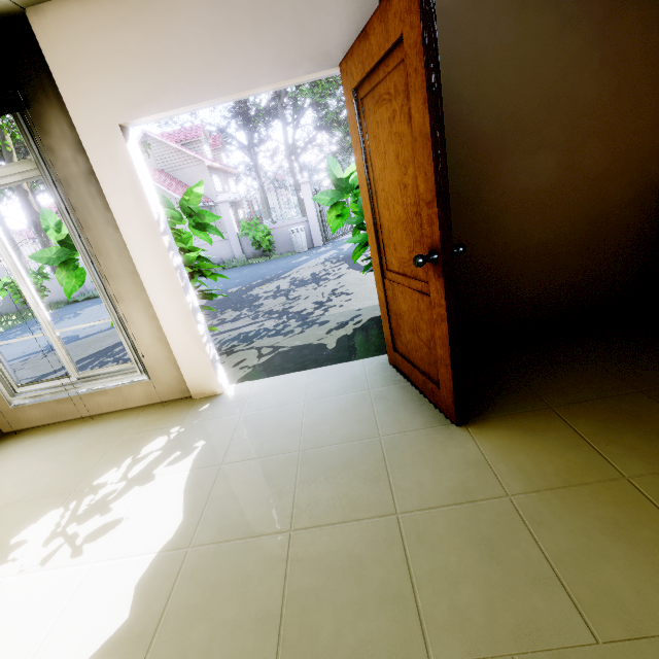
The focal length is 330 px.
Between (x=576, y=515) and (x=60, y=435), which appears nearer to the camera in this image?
(x=576, y=515)

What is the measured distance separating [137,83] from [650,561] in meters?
3.43

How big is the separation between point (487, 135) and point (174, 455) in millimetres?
3046

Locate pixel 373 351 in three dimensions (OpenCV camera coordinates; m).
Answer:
(0.40, 0.20, 3.04)

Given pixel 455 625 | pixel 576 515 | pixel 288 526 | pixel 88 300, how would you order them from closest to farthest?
1. pixel 455 625
2. pixel 576 515
3. pixel 288 526
4. pixel 88 300

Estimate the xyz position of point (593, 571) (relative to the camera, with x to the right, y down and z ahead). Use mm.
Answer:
(917, 842, 1145)

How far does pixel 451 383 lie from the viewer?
6.04ft

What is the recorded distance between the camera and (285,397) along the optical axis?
262 cm

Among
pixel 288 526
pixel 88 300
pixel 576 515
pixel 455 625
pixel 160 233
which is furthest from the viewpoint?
pixel 88 300

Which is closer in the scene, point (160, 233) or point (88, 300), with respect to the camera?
point (160, 233)

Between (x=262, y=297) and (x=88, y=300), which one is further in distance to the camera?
(x=88, y=300)

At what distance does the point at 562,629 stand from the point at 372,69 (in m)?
2.43

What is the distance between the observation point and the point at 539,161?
230 cm

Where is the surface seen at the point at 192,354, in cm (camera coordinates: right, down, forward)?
(-116, 21, 278)

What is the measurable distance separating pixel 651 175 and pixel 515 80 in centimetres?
122

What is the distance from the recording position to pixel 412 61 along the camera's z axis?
1355 millimetres

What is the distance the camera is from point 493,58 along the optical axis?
6.82 feet

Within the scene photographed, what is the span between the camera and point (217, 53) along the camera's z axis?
2025 millimetres

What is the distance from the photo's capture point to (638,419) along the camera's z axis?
170 centimetres

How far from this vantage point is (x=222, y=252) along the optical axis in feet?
45.0

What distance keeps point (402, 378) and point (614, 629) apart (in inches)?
64.8

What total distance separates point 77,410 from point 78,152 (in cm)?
211

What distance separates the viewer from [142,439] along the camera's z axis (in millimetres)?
2520
